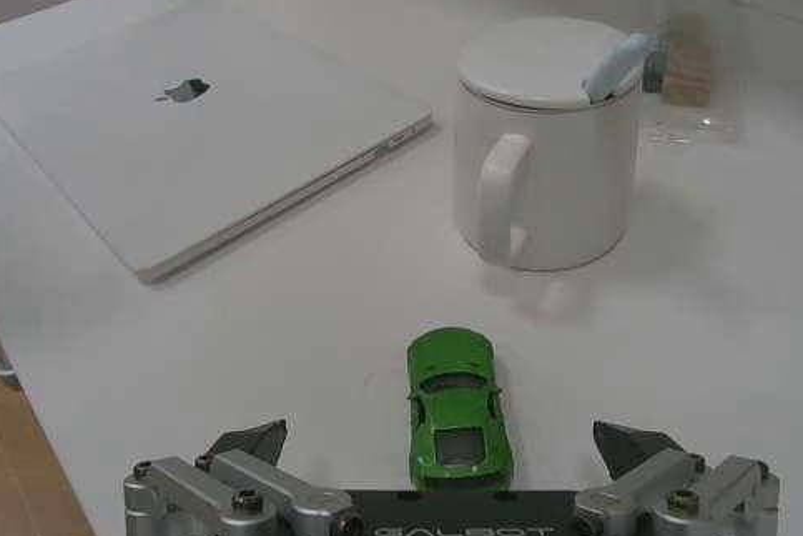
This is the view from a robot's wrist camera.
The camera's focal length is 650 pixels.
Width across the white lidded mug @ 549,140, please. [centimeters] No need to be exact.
9 cm
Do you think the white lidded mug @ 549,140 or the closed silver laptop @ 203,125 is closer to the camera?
the white lidded mug
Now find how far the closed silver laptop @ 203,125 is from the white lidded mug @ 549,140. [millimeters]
255 mm
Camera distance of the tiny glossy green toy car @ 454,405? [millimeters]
248 mm
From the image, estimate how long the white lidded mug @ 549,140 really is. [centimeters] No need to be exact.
12 cm
